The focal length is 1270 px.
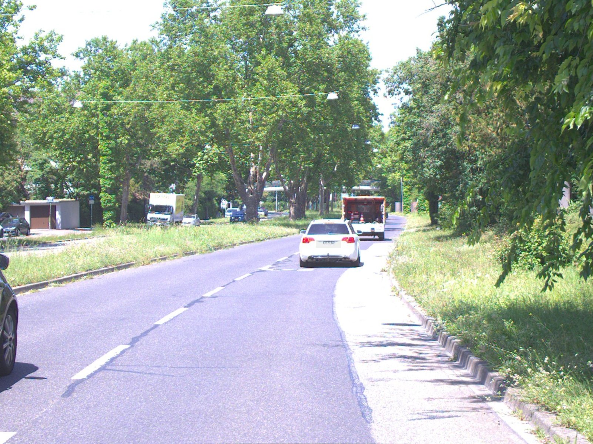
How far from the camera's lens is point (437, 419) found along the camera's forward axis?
32.4 ft

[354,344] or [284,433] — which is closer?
[284,433]

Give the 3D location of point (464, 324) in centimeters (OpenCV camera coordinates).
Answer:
(202, 122, 1526)

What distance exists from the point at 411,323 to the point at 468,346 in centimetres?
485

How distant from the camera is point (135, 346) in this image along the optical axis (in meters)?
14.9

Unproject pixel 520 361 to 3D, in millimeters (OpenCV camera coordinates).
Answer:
(2049, 1267, 11619)

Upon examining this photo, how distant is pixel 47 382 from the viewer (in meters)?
11.5

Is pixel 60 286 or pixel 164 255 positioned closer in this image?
pixel 60 286

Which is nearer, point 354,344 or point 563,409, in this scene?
point 563,409

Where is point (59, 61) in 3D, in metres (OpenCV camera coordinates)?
(-12.34, -8.33, 66.01)

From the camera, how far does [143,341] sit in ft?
50.9

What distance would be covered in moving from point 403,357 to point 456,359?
1.93 ft

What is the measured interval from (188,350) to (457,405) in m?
4.59

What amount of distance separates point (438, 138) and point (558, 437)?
4043 centimetres

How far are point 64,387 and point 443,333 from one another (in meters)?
5.73

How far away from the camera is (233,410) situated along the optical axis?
9.90 metres

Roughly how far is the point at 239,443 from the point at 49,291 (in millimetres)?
17173

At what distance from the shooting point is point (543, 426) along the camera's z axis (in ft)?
29.5

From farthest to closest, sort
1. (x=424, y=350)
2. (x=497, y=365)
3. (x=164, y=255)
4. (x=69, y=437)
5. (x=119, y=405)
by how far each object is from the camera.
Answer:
(x=164, y=255) > (x=424, y=350) > (x=497, y=365) > (x=119, y=405) > (x=69, y=437)

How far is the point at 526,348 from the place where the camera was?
12.5 m

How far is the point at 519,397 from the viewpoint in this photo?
10.1 meters

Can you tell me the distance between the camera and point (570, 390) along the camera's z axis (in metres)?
9.22

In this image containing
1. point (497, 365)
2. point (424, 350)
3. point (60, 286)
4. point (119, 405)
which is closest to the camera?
point (119, 405)
